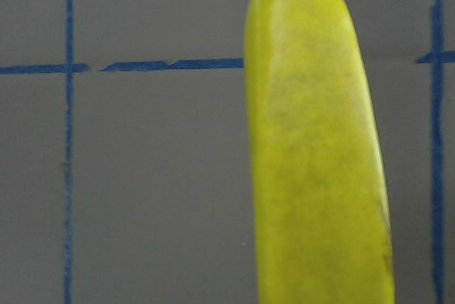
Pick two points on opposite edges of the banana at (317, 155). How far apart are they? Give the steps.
Physical size ≈ 3.2 cm
Edge pixels: (251, 159), (379, 152)
Size in the image = √((379 - 251)² + (159 - 152)²) = 128 px
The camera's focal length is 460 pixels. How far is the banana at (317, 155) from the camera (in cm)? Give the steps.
Depth = focal length · physical size / size in the image = 460 · 3.2 / 128 = 11.5 cm
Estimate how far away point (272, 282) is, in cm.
11.2
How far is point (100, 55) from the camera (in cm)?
51.5
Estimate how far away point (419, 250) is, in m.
0.41
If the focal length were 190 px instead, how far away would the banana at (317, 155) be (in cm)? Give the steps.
Depth = focal length · physical size / size in the image = 190 · 3.2 / 128 = 4.8 cm
